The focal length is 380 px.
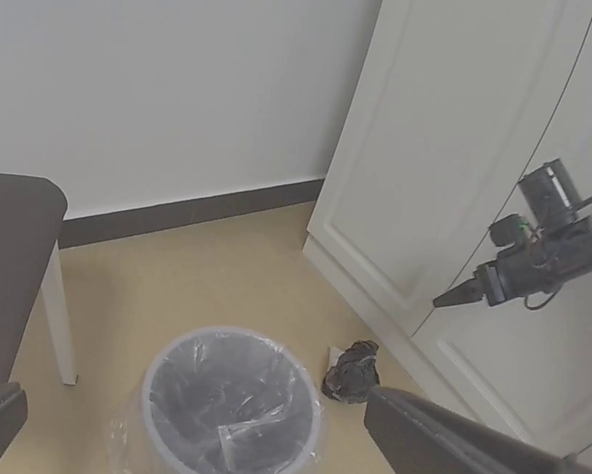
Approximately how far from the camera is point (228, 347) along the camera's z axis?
0.531 meters

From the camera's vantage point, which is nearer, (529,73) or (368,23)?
(529,73)

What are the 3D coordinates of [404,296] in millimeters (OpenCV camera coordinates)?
(241, 130, 843)

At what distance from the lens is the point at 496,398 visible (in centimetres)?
71.1

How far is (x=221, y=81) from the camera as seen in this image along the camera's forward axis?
819 mm

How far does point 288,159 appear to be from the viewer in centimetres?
113.7

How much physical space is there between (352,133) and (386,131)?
9.6 centimetres

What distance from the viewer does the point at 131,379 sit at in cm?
64.7

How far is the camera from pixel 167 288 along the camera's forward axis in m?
0.853

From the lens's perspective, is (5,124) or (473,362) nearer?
(5,124)

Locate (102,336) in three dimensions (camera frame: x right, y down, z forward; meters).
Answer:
(-0.390, 0.215, 0.694)

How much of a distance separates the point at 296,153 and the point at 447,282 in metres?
0.597

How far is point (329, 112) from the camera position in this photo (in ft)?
3.647

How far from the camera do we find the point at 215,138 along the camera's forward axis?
91.7 cm

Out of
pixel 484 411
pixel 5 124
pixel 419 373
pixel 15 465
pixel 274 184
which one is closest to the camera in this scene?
pixel 15 465

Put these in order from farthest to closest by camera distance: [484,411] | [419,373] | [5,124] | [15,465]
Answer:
[419,373] → [484,411] → [5,124] → [15,465]

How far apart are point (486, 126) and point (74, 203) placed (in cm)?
87.5

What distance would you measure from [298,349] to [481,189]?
1.638 ft

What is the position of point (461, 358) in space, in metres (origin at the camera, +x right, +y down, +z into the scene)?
(0.347, 0.246, 0.760)

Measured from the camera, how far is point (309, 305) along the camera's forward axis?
0.965m

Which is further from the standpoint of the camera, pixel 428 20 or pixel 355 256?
pixel 355 256

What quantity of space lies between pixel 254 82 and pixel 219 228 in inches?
17.12

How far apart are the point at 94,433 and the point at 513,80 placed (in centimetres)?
92.3
